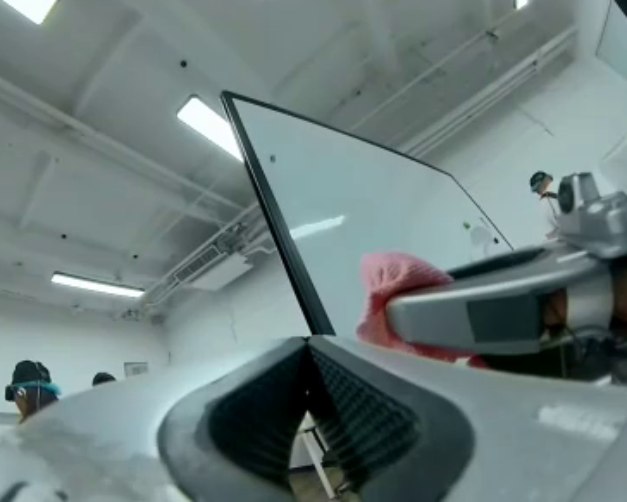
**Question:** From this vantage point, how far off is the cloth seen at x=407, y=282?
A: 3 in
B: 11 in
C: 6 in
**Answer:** C

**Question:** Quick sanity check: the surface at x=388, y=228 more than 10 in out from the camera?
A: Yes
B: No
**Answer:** A

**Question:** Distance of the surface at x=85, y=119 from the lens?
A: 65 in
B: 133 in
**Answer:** A

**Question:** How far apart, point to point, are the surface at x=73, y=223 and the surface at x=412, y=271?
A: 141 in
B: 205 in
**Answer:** A

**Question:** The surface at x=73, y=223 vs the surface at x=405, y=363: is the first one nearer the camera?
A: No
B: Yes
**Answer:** A

